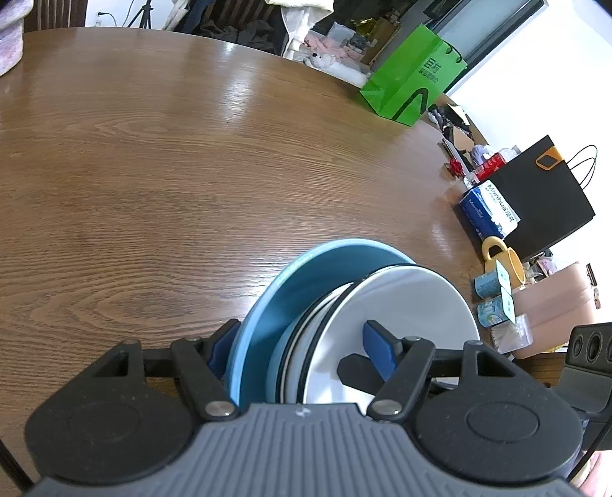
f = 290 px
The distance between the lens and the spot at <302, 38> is 111.7cm.
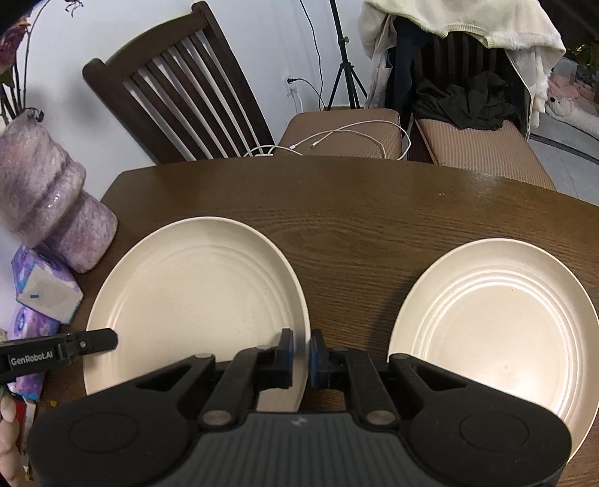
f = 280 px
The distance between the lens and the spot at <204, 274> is 19.5cm.
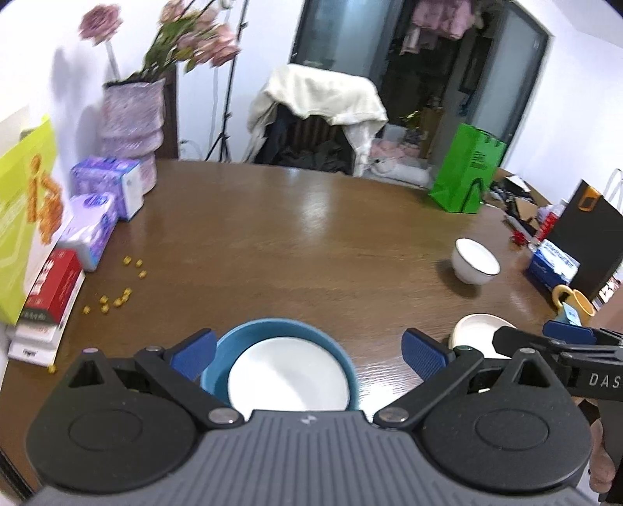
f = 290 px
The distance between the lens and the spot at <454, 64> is 318.6cm.
